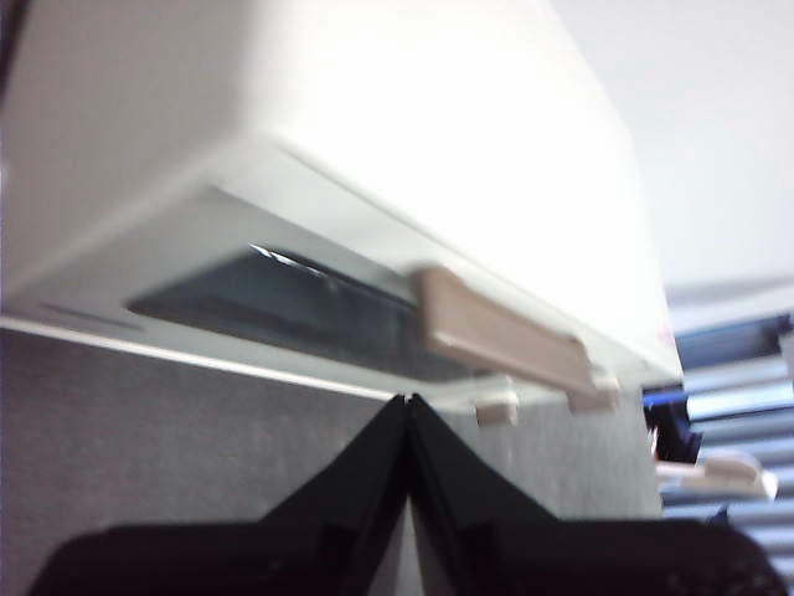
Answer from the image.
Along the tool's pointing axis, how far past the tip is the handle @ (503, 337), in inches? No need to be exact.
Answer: For the fingertips to be even with the handle @ (503, 337), the arm must advance 4 inches.
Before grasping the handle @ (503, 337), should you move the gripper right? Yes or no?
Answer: Yes
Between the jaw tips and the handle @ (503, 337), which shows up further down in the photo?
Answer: In the photo, the jaw tips appear further down.
